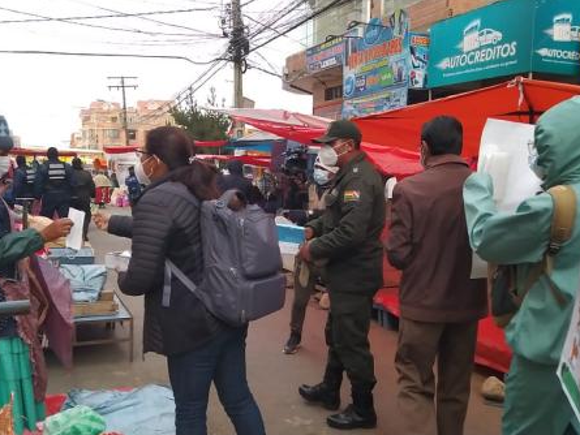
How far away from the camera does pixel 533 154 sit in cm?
234

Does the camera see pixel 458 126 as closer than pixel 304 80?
Yes

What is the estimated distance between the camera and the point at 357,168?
3.60m

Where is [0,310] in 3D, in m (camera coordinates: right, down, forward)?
(-0.69, 0.22, 1.45)

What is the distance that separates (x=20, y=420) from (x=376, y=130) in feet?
13.6

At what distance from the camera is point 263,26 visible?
53.7 ft

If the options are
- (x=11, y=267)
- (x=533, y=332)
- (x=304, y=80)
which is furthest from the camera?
(x=304, y=80)

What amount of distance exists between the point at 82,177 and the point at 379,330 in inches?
299

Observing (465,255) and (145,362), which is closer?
(465,255)

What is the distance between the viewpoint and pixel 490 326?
14.9 ft

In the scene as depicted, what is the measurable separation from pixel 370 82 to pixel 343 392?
9.98 metres

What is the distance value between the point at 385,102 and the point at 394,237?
9872 millimetres

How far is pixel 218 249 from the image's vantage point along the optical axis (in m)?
2.58

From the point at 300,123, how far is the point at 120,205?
18.8 meters

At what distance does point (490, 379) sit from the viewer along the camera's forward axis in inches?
168

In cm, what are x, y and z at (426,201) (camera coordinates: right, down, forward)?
(70, -8, 300)

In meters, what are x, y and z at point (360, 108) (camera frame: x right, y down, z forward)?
(1.64, -2.53, 13.68)

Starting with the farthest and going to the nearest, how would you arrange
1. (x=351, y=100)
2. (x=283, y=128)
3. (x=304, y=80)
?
1. (x=304, y=80)
2. (x=351, y=100)
3. (x=283, y=128)

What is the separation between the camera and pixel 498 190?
2.53 m

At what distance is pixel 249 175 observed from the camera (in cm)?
1528

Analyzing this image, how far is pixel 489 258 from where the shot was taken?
78.7 inches

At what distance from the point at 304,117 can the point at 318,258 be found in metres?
4.76

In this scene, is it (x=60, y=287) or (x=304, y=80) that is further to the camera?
(x=304, y=80)
